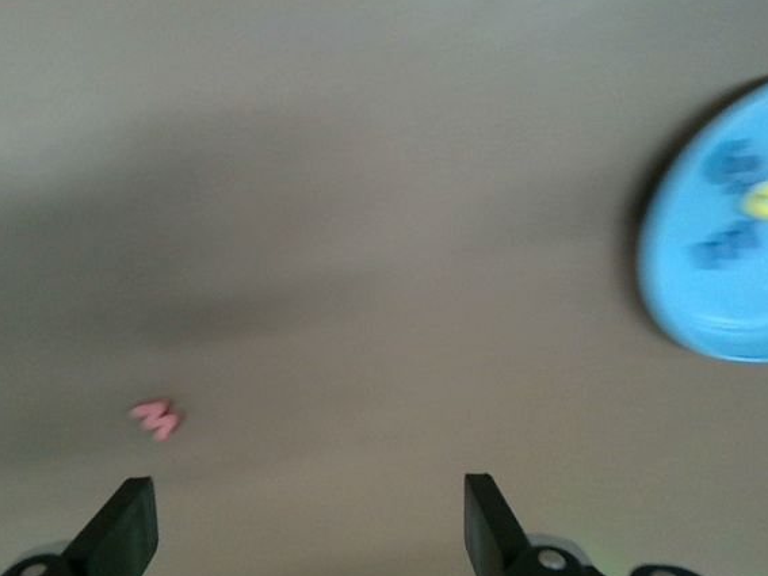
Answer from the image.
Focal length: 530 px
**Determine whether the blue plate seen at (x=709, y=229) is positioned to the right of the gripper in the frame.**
Yes.

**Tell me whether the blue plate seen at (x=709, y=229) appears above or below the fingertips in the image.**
In the image, the blue plate seen at (x=709, y=229) is above the fingertips.

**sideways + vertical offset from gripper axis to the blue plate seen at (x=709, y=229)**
You'd move 0.257 m to the right and 0.080 m up.

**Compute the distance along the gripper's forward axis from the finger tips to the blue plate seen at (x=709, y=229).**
I'd say 0.193 m.

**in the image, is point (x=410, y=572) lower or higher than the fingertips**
In the image, point (x=410, y=572) appears lower than the fingertips.

